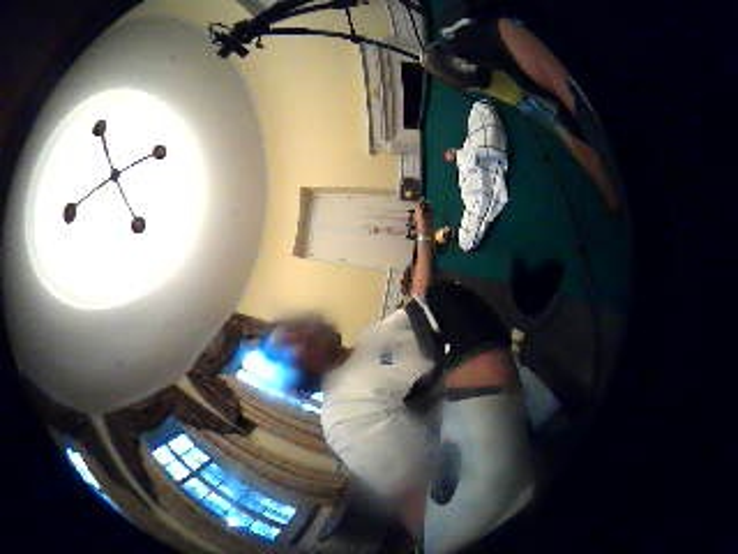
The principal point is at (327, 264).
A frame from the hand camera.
[request] In this picture, how far from the camera is the surface at (404, 121)?
Options: 2.2 metres | 0.6 metres | 4.1 metres | 1.2 metres
[reply] 2.2 metres
[request] What distance separates the surface at (326, 139) from the camera?
Options: 5.0 metres | 2.9 metres | 14.9 metres | 8.6 metres
[reply] 2.9 metres
[request] How far away does the surface at (400, 206) sit from the point where this was shot?
Options: 4.6 metres | 1.5 metres | 2.1 metres | 3.2 metres
[reply] 3.2 metres
[request] Quick one: depth of the surface at (347, 268)?
Options: 1.6 metres | 3.3 metres
[reply] 3.3 metres
[request] Are the camera and the surface at (342, 243) separated by more than 2 metres?
Options: Yes | No
[reply] Yes
[request] Along the viewing direction, how far away is the surface at (310, 248)?
Options: 1.9 metres | 3.8 metres | 7.3 metres | 14.2 metres
[reply] 3.8 metres
